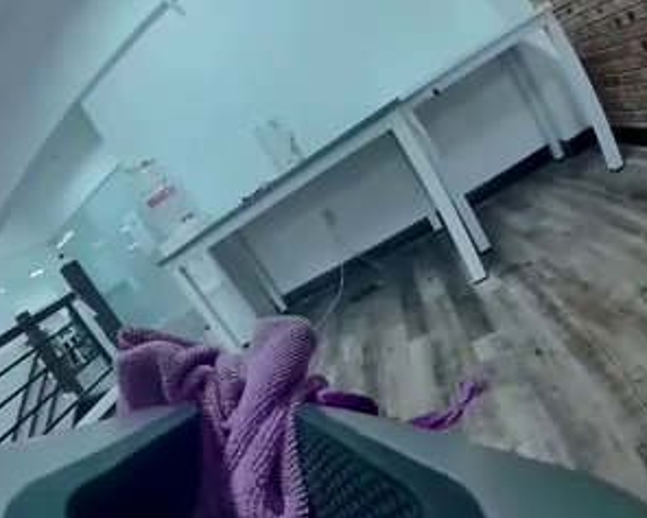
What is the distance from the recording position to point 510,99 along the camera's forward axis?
1.663 meters

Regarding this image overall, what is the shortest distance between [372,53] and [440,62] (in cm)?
35.8

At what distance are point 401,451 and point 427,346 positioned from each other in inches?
45.07

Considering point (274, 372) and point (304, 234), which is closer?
point (274, 372)

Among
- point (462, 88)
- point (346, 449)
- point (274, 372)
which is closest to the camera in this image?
point (346, 449)

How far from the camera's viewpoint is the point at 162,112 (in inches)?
71.29

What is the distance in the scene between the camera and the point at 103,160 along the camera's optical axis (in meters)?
2.141

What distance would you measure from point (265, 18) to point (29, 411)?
430.7 cm

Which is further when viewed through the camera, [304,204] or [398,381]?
[304,204]

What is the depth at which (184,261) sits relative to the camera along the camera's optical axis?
1368 mm

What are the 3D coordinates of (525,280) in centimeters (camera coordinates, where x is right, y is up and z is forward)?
(71.0, -7.8, 111.9)

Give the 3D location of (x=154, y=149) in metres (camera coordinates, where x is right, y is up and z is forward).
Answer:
(-1.081, 0.722, 1.894)

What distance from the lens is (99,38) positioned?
1.664 meters

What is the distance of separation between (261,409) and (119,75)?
2472 millimetres

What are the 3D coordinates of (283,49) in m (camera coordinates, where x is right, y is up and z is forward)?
(-0.183, 1.166, 1.643)

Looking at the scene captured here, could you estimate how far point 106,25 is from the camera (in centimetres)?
163.1

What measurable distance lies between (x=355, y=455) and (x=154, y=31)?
240.4 cm

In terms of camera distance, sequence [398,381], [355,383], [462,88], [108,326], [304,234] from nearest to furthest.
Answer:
[398,381], [355,383], [462,88], [304,234], [108,326]

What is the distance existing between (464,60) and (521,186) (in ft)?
2.847

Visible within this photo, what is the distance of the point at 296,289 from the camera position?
2230 millimetres

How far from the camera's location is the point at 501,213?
1.660 metres

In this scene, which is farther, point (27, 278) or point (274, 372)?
point (27, 278)

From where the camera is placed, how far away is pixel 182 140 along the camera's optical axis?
6.102ft
